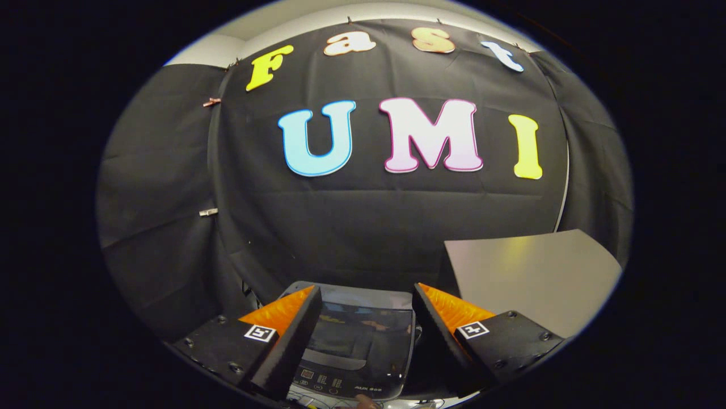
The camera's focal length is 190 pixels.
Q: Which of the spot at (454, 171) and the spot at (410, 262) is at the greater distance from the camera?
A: The spot at (410, 262)
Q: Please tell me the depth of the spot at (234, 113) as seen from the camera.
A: 0.637 m
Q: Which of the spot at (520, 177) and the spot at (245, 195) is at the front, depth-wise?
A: The spot at (520, 177)
